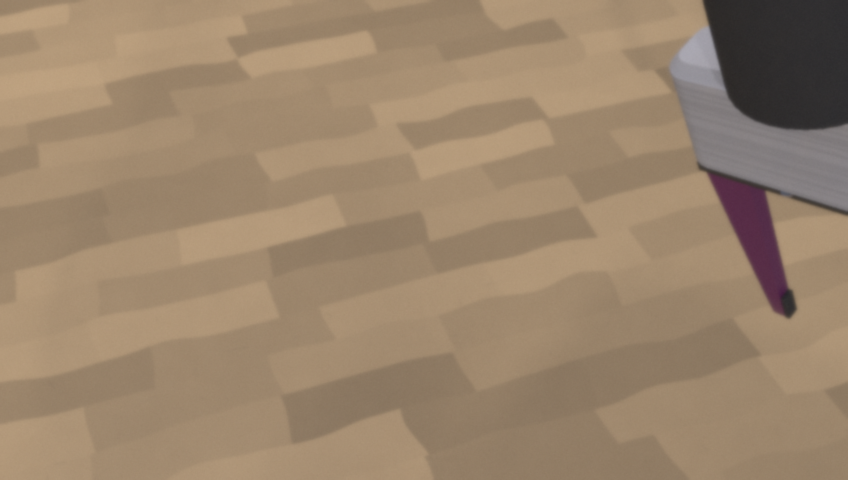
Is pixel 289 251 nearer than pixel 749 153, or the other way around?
pixel 749 153

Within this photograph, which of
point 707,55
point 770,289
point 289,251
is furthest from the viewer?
point 289,251

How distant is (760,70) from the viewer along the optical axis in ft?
1.155

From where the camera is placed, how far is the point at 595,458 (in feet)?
1.964

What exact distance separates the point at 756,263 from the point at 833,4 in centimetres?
19.3

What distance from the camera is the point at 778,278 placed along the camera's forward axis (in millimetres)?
499

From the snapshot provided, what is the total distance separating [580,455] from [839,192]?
25.2 cm

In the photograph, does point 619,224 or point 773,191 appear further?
point 619,224

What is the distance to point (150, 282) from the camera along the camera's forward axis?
2.292 feet

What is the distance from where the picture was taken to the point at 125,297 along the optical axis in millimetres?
689

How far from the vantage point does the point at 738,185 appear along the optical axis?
1.513 feet

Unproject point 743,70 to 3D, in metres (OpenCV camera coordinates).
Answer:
(0.105, -0.056, 0.358)

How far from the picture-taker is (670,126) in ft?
2.698

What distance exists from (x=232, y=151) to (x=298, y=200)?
0.251 ft

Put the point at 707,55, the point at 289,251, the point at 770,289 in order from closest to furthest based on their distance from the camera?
the point at 707,55 < the point at 770,289 < the point at 289,251

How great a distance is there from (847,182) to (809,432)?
0.864 feet

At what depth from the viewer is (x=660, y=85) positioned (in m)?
0.862

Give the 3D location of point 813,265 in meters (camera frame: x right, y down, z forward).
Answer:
(0.254, 0.017, 0.711)

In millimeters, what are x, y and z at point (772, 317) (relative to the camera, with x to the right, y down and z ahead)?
(217, 48, 677)

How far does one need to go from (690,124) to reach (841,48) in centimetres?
10.0

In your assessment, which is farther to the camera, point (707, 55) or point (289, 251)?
point (289, 251)

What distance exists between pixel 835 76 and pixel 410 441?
0.339m

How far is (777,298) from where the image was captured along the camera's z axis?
507 millimetres
